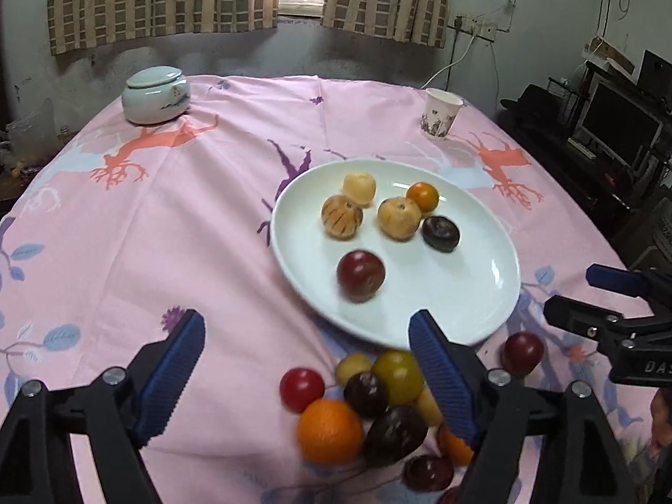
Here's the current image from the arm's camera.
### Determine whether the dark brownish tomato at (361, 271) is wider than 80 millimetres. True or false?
False

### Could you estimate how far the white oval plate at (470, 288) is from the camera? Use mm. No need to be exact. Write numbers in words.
Two hundred eighty millimetres

